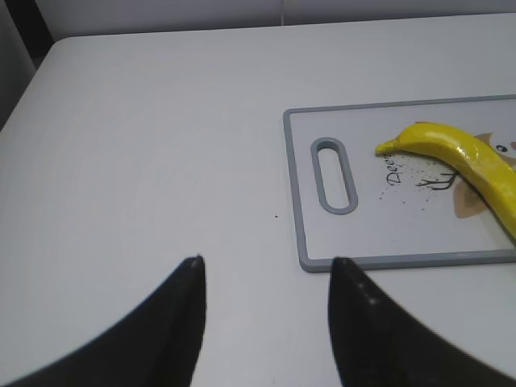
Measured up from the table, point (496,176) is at 0.031 m.
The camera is 0.340 m above the table.
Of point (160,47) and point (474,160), point (474,160) is higher.
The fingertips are 0.227 m off the table.
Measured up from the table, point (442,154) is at 0.018 m.
